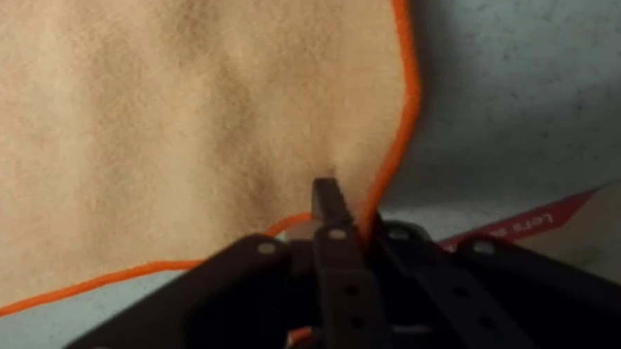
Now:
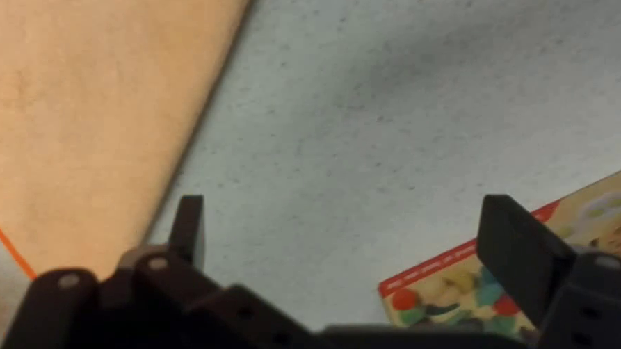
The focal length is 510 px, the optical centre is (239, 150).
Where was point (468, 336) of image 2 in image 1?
on the gripper
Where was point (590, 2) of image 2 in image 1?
out of view
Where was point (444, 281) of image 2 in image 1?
hidden
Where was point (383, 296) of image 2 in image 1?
hidden
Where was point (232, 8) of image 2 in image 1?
out of view
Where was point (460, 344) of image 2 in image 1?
on the gripper
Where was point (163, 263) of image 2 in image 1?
on the gripper
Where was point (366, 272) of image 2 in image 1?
hidden
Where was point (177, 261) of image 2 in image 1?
on the gripper
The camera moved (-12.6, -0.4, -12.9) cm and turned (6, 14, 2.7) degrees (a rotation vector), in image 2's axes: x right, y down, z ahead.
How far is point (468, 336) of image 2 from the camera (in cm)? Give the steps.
In image 1: it moves with the camera, so can't triangulate
Estimated depth: about 9.5 cm
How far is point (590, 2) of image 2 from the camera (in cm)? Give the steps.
In image 1: out of view, so can't triangulate
Estimated depth: about 24.8 cm
